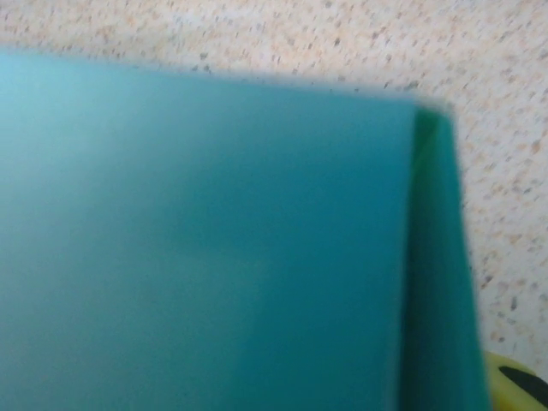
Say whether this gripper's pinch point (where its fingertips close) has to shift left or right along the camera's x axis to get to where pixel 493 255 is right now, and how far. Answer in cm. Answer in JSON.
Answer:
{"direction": "right", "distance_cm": 8.0}

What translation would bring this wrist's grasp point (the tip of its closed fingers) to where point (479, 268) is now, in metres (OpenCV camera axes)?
(0.073, -0.013, 0.029)

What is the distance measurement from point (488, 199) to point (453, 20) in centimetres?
10.6

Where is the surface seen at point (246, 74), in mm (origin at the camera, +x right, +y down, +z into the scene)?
(-15, -69, 172)

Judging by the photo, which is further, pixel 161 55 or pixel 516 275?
pixel 161 55

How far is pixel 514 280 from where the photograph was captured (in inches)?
4.68

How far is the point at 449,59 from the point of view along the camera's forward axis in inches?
6.52

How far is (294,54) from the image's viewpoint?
17.5 centimetres

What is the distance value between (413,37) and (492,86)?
0.05 m

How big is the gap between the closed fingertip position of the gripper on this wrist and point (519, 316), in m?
0.09

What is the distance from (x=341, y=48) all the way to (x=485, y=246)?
0.12 meters

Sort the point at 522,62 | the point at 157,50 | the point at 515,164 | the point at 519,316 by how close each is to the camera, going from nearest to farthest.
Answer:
the point at 519,316 < the point at 515,164 < the point at 522,62 < the point at 157,50

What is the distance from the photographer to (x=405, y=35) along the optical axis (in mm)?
175

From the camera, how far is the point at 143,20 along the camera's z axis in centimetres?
19.8

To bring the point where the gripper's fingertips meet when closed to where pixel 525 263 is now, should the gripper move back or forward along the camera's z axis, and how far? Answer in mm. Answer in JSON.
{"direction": "forward", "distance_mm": 28}

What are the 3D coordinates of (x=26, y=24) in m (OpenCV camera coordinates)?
(-0.153, -0.114, 0.205)

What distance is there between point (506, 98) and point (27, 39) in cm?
26.3

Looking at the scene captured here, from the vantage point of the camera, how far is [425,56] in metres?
0.17

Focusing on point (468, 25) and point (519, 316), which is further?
point (468, 25)

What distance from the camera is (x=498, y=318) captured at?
4.48 inches

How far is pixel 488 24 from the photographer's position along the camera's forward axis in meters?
0.17

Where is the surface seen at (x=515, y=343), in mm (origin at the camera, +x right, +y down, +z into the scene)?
(80, 45, 110)

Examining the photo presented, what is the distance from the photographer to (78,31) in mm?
199

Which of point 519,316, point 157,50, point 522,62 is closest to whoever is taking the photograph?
point 519,316

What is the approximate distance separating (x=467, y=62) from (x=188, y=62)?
14.3 centimetres

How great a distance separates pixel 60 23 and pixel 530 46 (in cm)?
26.3
